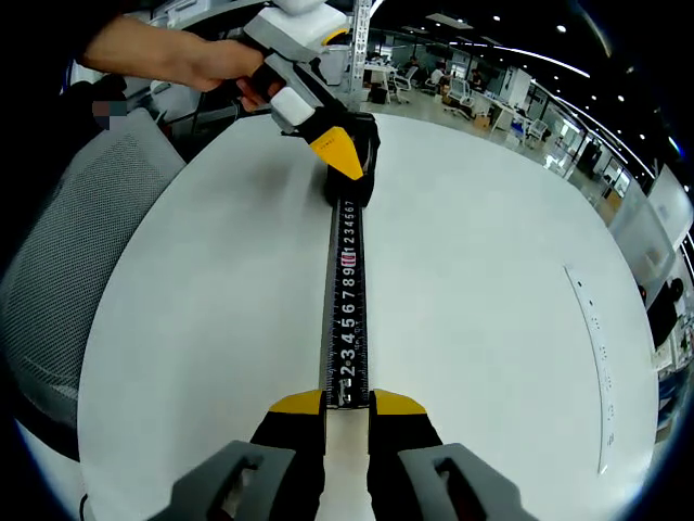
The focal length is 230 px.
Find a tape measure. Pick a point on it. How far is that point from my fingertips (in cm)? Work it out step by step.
Where the fingertips would meet: at (355, 381), depth ~ 12.5 cm
Tape measure: at (348, 358), depth ~ 12.2 cm
Ahead = object depth - fingertip depth = 12.2 - 12.5 = -0.3 cm
Right of the fingertips ~ -0.4 cm
Down from the fingertips ~ -1.7 cm
Total distance = sqrt(ahead**2 + right**2 + down**2) = sqrt((-0.3)**2 + (-0.4)**2 + (-1.7)**2) = 1.8 cm
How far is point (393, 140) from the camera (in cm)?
32.8
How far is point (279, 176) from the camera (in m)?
0.237
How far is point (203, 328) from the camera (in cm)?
13.6
